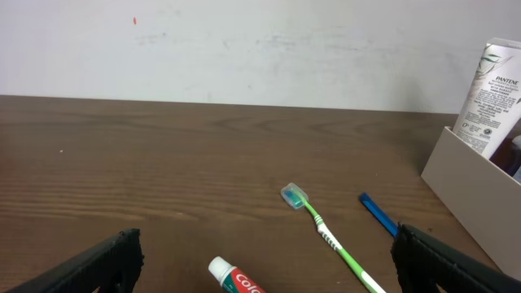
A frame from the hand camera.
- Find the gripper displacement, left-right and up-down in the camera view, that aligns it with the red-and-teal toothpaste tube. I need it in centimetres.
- 2.7 cm left and 13.6 cm down
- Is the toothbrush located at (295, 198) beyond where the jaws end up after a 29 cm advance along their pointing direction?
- no
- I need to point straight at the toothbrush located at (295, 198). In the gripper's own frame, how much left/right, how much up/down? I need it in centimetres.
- 4.4 cm right and 14.0 cm down
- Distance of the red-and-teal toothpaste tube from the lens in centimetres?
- ~23.3 cm
